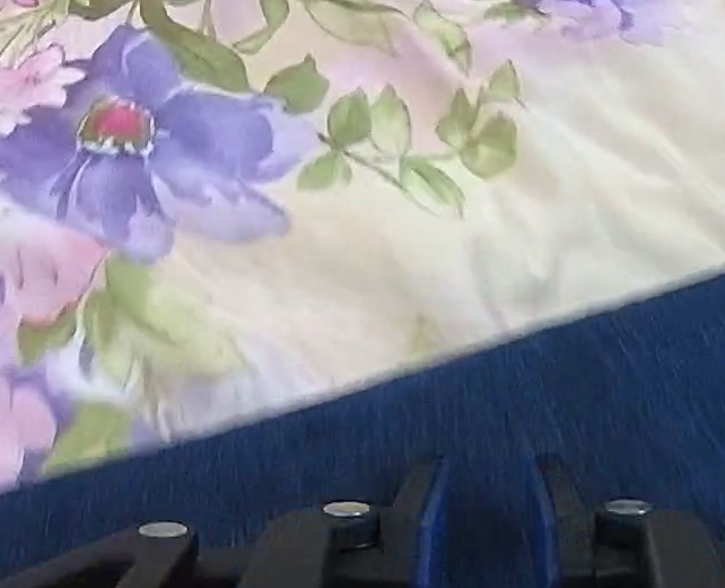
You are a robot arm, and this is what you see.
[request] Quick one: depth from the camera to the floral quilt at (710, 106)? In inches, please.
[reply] Approximately 11.8 inches.
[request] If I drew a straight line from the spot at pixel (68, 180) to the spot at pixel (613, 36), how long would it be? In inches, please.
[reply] Approximately 8.5 inches.
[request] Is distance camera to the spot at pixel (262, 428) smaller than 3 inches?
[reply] No.
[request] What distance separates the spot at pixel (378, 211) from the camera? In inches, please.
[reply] Approximately 10.3 inches.
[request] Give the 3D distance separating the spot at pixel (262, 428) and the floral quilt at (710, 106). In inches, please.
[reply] Approximately 8.8 inches.
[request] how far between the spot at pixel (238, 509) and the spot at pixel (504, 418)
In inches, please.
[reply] Approximately 2.3 inches.
